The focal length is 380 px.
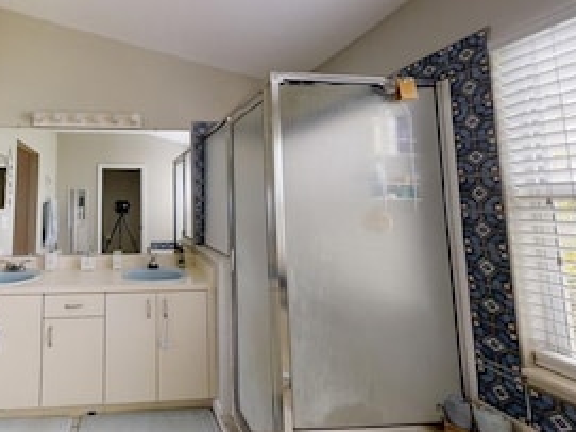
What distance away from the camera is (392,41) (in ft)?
7.52

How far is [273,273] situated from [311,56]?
5.71 ft

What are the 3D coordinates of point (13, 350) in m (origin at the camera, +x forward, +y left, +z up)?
(1.89, 1.62, -0.82)

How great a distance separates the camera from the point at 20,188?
92.6 inches

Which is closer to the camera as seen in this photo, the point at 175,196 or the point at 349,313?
the point at 349,313

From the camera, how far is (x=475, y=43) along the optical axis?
187cm

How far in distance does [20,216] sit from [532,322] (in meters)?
2.85

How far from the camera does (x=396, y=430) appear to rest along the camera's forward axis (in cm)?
196

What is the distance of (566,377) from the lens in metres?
1.79

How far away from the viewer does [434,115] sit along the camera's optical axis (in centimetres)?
203

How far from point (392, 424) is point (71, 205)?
2272 mm

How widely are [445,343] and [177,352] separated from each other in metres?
1.36

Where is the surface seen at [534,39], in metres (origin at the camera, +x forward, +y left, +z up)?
(1.73, -0.78, 0.65)

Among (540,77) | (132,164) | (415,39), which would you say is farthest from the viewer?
(132,164)

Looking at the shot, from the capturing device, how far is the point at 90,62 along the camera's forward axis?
2.50 m

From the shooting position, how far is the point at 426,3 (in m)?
2.09

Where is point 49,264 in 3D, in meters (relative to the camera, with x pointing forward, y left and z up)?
(2.41, 1.77, -0.38)

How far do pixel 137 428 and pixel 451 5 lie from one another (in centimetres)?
265

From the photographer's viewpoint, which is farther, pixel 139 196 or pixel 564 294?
pixel 139 196

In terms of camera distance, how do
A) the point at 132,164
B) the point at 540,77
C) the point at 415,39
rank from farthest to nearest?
the point at 132,164 > the point at 415,39 > the point at 540,77

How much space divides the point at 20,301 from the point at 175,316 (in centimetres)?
96

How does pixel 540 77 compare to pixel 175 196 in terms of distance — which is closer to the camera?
pixel 540 77

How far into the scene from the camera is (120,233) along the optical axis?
8.88 ft
